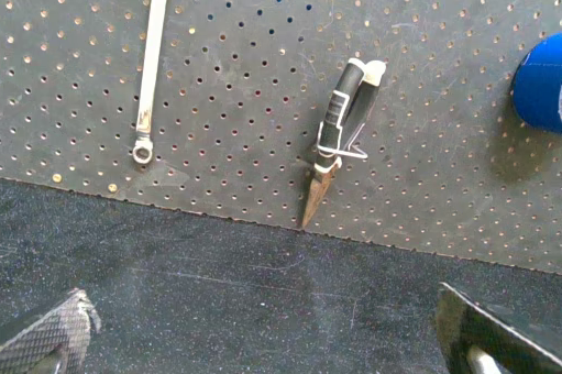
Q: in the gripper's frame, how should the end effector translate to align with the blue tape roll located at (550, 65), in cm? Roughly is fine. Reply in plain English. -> Correction is 23 cm to the right and 3 cm up.
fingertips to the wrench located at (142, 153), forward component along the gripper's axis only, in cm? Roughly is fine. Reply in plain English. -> 23 cm from the fingertips.
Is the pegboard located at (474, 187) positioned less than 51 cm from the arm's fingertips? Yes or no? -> yes
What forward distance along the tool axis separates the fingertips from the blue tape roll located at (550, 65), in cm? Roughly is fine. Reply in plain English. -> Roughly 25 cm ahead of the tips.
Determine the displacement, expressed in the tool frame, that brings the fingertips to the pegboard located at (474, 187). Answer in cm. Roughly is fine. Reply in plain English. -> The fingertips will meet the pegboard located at (474, 187) after a gripper-frame move of 21 cm to the right, 10 cm down and 27 cm forward.
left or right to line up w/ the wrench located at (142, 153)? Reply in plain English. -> I'm going with left.
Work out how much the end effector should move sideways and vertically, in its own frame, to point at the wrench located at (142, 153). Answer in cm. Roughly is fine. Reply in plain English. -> To line the gripper up with the wrench located at (142, 153) in its own frame, it should move 12 cm to the left and 6 cm down.
